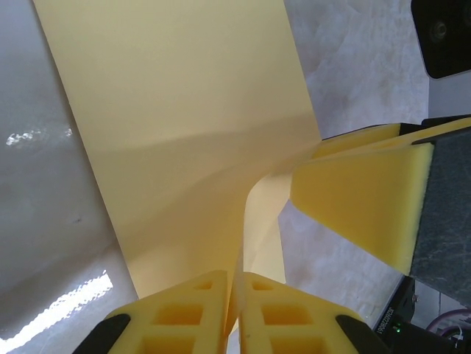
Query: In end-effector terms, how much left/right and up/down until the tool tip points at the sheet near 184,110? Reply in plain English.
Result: Centering the claw on the sheet near 184,110 means moving it 2.0 centimetres left and 4.5 centimetres up.
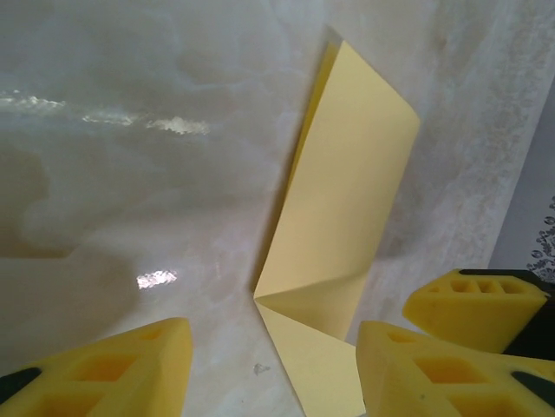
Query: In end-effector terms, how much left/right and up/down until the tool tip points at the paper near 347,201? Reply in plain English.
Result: Centering the claw on the paper near 347,201 means moving it 3.4 centimetres right and 0.5 centimetres up.
